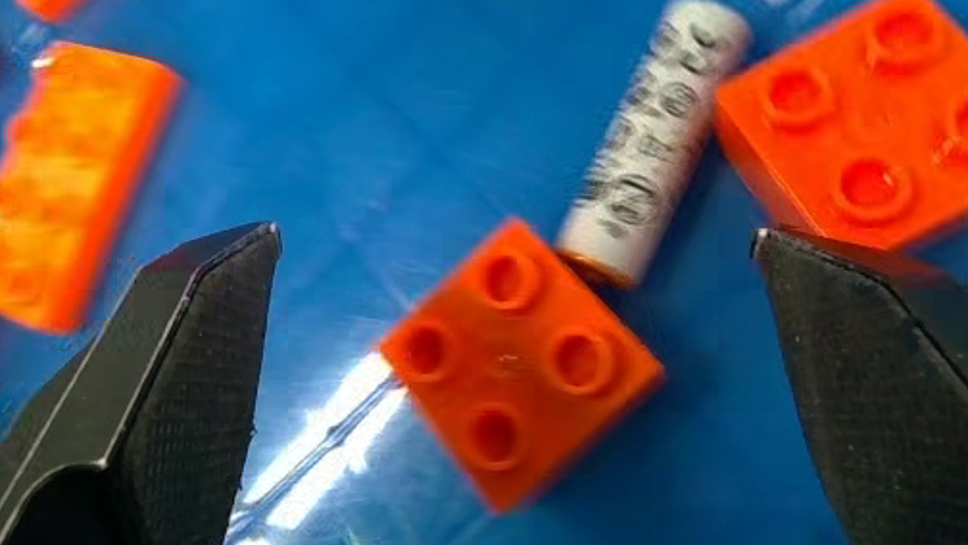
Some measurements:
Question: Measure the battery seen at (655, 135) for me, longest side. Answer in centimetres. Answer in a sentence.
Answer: The physical length of the battery seen at (655, 135) comes to roughly 5.0 centimetres.

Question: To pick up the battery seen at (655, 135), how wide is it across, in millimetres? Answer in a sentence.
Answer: The width of the battery seen at (655, 135) is 15 millimetres.

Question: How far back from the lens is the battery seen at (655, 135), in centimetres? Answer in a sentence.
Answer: The range from the camera to the battery seen at (655, 135) is 12.3 centimetres.

